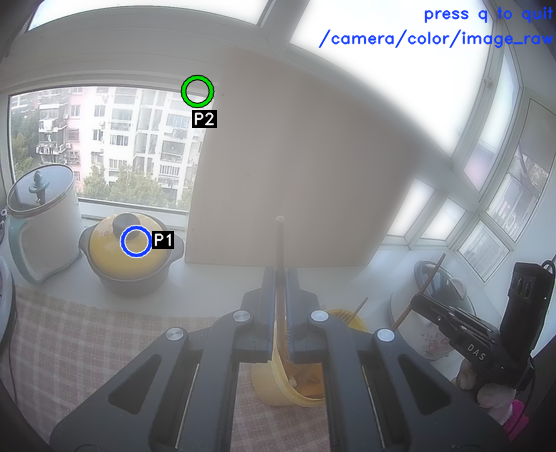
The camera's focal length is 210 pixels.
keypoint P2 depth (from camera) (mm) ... 318
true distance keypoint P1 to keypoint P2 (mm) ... 281
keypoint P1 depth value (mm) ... 280
